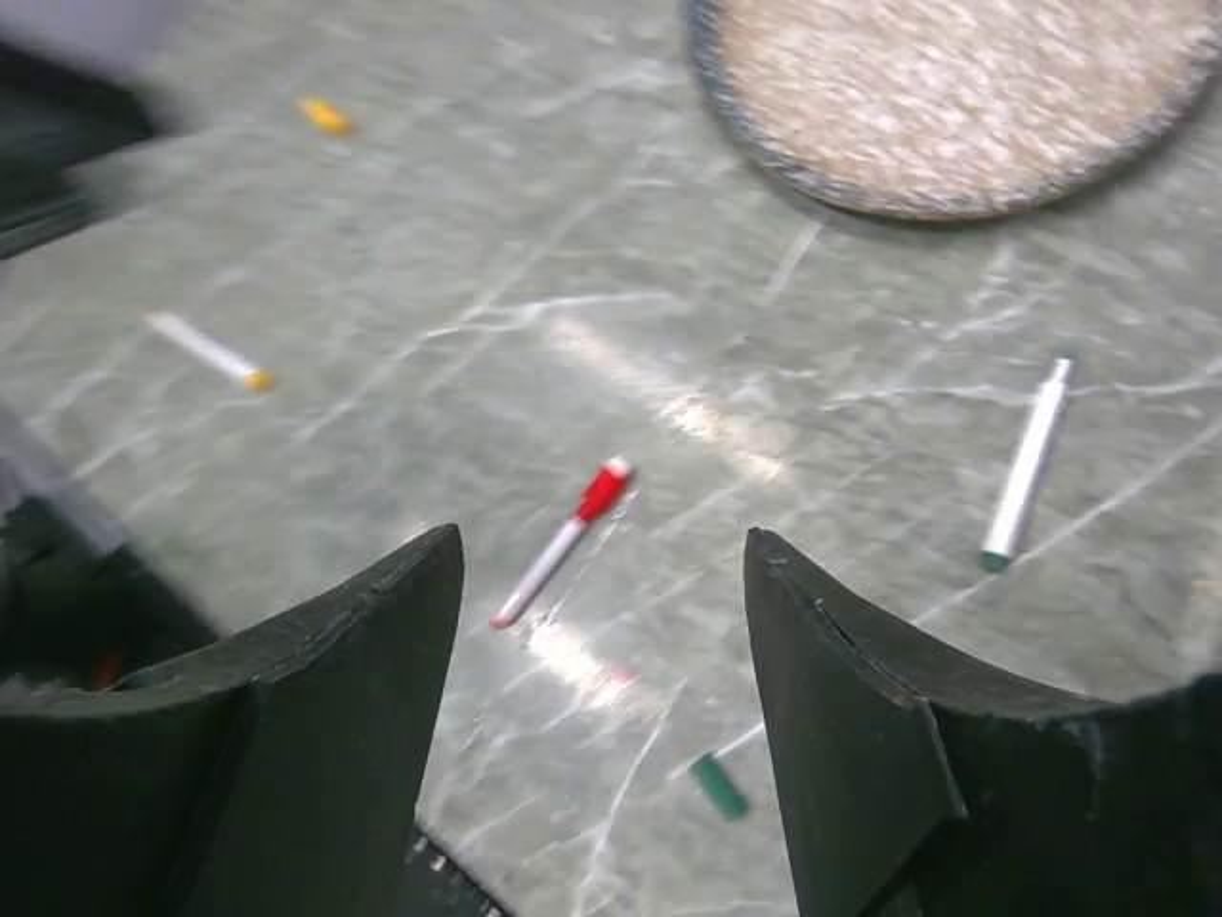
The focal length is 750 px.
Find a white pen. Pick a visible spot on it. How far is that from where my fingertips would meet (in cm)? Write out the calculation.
Where the fingertips would meet: at (598, 548), depth ≈ 14.9 cm
White pen: at (1012, 514), depth ≈ 34.6 cm
Forward = object depth − fingertip depth = 34.6 − 14.9 = 19.7 cm
Right of the fingertips ≈ 18.5 cm
Down from the fingertips ≈ 0.9 cm
Distance = √(forward² + right² + down²) = √(19.7² + 18.5² + 0.9²) = 27.0 cm
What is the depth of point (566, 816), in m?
0.378
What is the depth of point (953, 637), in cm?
34.9
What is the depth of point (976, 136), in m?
0.381
